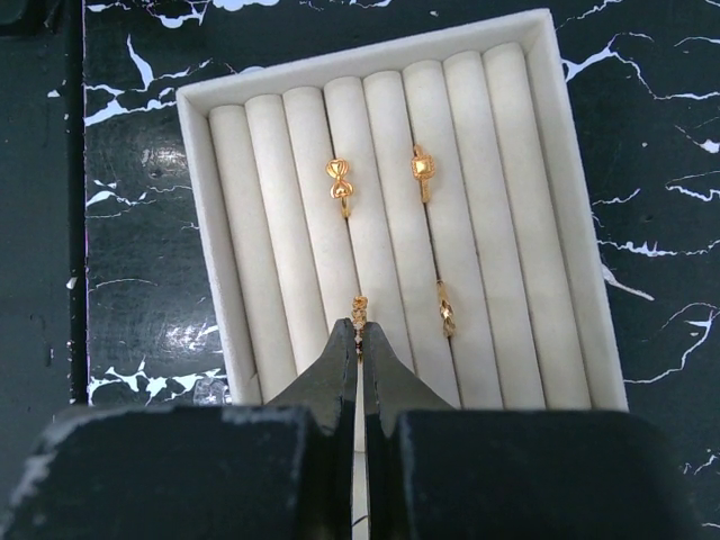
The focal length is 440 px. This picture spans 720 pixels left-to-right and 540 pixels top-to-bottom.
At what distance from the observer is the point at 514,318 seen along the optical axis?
0.165 metres

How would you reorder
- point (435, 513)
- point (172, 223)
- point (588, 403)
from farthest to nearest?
point (172, 223)
point (588, 403)
point (435, 513)

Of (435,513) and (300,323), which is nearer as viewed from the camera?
(435,513)

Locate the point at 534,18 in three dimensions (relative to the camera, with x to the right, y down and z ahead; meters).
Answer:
(0.058, -0.087, 0.148)

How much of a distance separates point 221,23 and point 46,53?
0.249ft

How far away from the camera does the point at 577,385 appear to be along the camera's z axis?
163 mm

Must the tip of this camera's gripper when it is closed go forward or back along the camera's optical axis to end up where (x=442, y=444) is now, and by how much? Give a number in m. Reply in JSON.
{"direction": "back", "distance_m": 0.117}

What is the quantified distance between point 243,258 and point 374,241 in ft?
0.163

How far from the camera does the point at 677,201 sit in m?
0.175

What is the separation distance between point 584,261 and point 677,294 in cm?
5.5

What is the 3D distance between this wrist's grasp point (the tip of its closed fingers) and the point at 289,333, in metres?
0.033

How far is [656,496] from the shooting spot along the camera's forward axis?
0.030 m

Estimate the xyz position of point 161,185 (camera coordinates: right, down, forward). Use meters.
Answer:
(-0.085, -0.038, 0.184)

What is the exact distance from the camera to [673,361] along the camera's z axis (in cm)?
17.6

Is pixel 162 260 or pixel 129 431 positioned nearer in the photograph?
pixel 129 431

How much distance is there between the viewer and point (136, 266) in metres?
0.185

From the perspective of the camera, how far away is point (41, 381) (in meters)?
0.186

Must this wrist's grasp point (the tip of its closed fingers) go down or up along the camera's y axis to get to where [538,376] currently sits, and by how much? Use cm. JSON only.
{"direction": "down", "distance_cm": 1.9}

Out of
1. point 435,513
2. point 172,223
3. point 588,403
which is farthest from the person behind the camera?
point 172,223

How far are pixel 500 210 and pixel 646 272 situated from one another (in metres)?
0.068

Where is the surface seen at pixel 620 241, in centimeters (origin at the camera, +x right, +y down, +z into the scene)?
(10.3, -1.3, 17.6)

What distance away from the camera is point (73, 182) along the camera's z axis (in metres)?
0.186

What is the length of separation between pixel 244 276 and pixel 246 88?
6.9 centimetres

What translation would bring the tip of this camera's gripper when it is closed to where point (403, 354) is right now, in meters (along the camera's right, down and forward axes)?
(0.016, 0.011, 0.016)

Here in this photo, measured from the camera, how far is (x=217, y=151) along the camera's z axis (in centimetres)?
16.7
